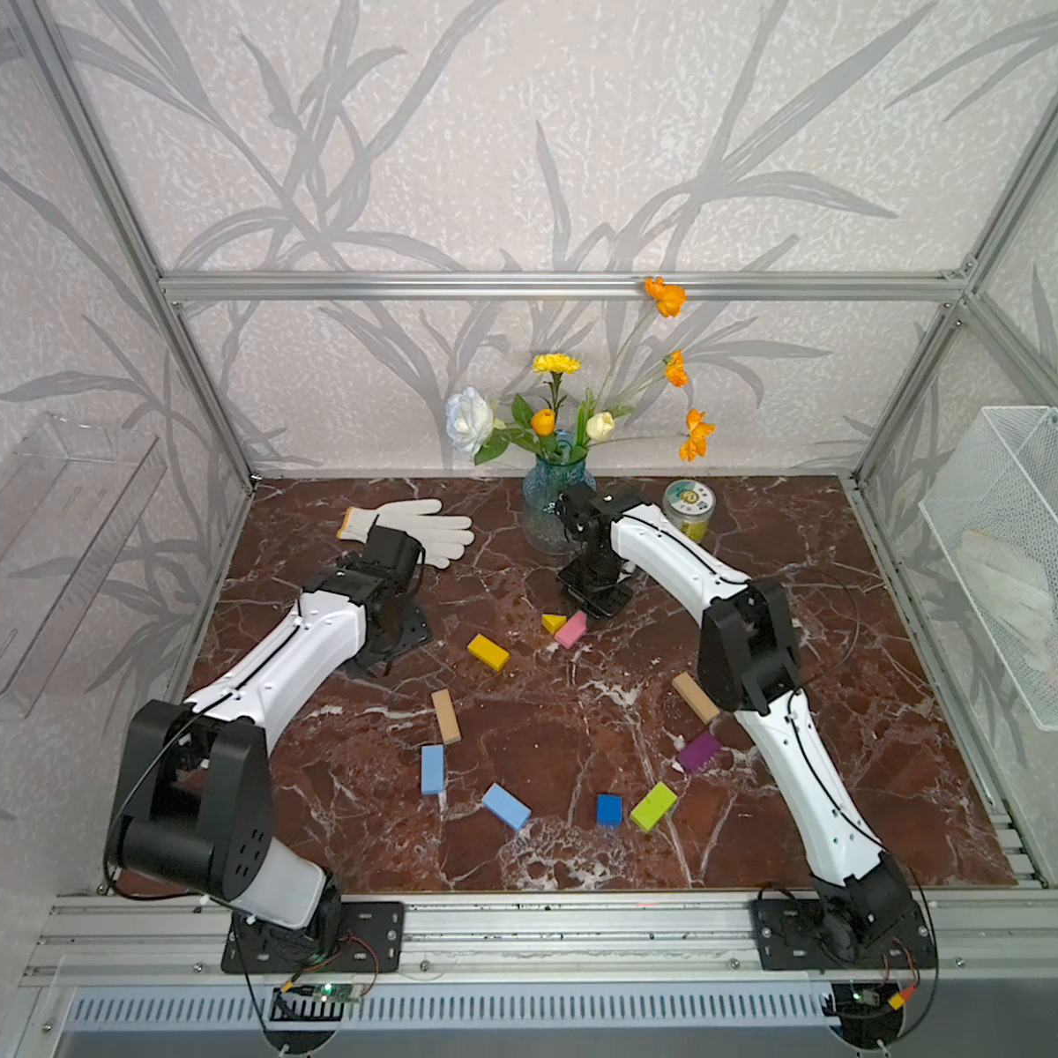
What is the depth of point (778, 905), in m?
0.767
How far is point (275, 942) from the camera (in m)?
0.691
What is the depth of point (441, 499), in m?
1.195
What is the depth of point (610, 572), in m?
0.892
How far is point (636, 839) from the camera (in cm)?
82.4
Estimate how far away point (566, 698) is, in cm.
94.7
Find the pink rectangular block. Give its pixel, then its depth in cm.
(574, 629), 100.9 cm
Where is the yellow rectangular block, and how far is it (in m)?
(490, 654), 0.987 m
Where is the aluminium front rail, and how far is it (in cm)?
(451, 936), 76.3 cm
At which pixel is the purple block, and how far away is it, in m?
(696, 754), 0.890 m
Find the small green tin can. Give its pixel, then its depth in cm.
(688, 503), 107.5 cm
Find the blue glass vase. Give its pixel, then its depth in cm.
(545, 480), 103.2 cm
